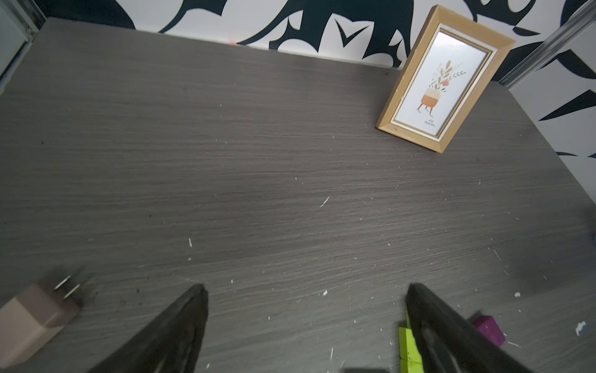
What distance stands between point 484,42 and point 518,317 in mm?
398

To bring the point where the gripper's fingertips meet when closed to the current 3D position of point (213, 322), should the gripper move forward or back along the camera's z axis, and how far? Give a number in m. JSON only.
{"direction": "forward", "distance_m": 0.127}

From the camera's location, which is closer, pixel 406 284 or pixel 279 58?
pixel 406 284

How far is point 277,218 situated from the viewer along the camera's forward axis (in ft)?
0.946

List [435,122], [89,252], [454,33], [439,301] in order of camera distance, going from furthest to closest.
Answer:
[435,122] > [454,33] > [89,252] > [439,301]

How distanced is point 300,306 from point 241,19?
479 millimetres

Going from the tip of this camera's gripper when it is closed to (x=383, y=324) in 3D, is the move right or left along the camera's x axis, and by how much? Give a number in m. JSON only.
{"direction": "right", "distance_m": 0.099}

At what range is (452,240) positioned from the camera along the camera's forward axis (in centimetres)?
34.0

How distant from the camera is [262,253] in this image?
0.264 m

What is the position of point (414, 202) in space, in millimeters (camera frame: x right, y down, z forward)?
(188, 37, 356)

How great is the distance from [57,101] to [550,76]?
1083mm

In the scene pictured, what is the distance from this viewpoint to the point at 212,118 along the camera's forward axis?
0.338m

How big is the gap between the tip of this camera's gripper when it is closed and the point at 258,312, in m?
0.174

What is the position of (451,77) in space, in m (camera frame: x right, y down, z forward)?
(0.252, -0.162, 0.357)

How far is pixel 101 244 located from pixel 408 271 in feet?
1.259

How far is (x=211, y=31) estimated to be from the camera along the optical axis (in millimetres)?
417

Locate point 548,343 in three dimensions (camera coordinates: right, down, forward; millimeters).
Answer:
(355, 224, 301)

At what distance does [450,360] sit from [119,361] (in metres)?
0.103

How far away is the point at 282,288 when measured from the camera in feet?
0.824

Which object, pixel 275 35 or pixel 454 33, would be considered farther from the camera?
pixel 275 35

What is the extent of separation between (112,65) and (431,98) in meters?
0.545

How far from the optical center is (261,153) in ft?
1.079

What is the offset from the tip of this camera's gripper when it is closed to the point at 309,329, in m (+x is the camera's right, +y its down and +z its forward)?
(0.006, 0.111, 0.144)

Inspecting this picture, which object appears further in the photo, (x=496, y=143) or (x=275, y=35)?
(x=496, y=143)

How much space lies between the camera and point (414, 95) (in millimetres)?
372

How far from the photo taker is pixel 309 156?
0.348 metres

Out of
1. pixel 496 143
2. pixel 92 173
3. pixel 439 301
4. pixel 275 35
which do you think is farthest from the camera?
pixel 496 143
